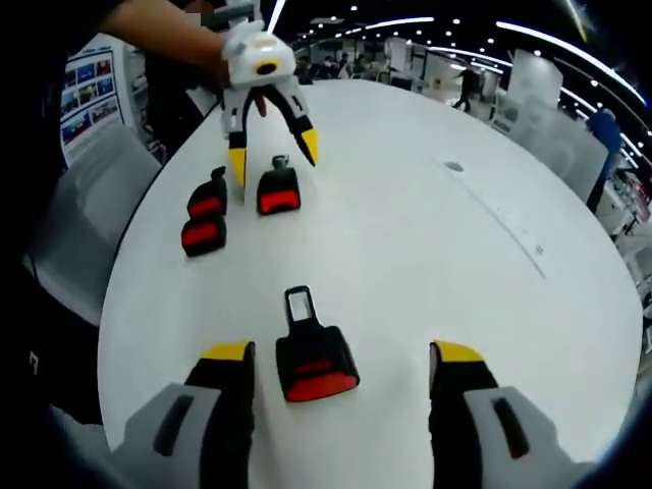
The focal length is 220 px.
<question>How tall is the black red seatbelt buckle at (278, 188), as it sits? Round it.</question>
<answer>3 cm</answer>
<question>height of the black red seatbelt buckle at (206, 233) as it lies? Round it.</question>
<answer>3 cm</answer>
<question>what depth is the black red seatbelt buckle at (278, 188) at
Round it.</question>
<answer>22 cm</answer>
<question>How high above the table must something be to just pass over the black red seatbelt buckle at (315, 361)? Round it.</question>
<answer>3 cm</answer>
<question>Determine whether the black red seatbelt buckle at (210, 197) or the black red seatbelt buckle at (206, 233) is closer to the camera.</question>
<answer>the black red seatbelt buckle at (206, 233)</answer>
